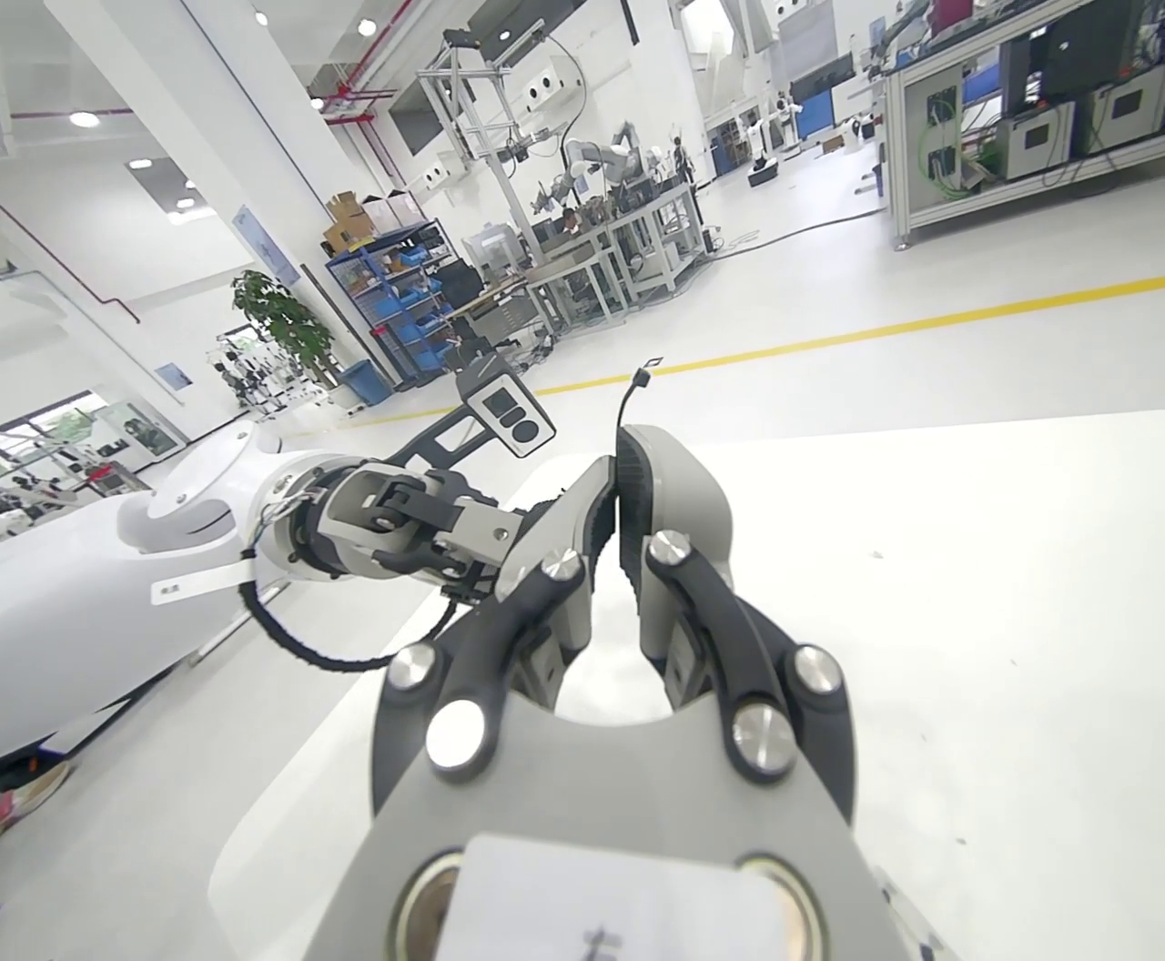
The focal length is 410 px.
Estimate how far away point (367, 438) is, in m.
3.699
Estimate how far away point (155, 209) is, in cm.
487.4
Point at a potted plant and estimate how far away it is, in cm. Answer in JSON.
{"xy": [268, 305], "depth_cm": 390.9}
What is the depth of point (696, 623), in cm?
7.6
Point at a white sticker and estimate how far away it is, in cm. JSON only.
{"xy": [523, 899], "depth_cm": 4.3}
